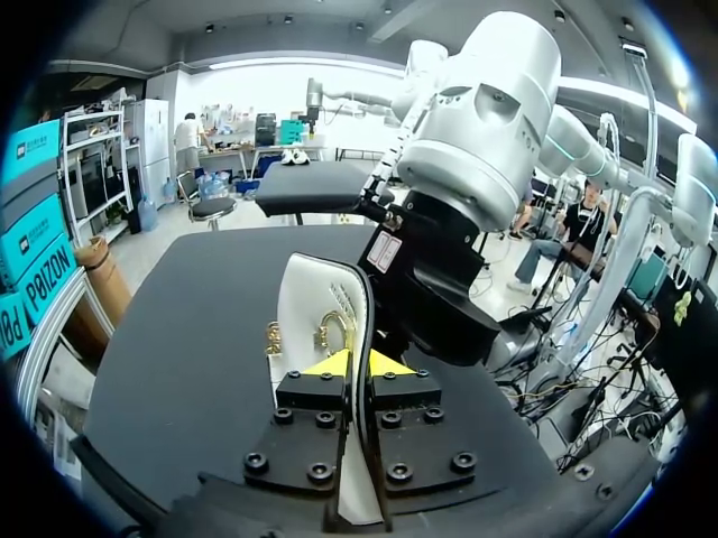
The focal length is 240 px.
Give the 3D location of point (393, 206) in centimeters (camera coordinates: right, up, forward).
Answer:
(2.4, 4.1, 16.1)

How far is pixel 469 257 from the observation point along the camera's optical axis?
152 millimetres

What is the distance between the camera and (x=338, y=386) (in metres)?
0.079

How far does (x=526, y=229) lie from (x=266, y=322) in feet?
15.330

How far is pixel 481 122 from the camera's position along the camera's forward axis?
118 millimetres

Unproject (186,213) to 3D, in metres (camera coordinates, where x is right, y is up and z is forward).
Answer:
(-2.599, 0.789, 2.840)

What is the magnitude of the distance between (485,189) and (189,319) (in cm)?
47.2

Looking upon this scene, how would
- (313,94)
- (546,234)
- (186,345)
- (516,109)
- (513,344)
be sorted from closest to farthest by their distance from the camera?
(516,109)
(186,345)
(513,344)
(313,94)
(546,234)

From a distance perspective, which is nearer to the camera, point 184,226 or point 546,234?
point 184,226

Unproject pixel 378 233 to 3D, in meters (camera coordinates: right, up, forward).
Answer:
(0.014, 0.023, 0.172)

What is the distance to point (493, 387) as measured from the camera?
0.296 meters

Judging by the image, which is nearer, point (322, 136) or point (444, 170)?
point (444, 170)

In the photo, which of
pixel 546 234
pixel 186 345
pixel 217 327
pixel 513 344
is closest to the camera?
pixel 186 345

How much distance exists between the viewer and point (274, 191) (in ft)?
3.537

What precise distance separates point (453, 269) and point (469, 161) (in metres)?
0.071

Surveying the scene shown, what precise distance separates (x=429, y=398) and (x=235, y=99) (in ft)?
17.915

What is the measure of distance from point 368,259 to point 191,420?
1.008ft

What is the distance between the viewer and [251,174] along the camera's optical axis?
3.962 m

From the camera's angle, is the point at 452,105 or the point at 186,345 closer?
the point at 452,105

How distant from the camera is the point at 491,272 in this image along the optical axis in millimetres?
2151

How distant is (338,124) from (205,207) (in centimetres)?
352.3

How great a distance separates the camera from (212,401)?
0.772 feet

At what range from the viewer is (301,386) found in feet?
0.254
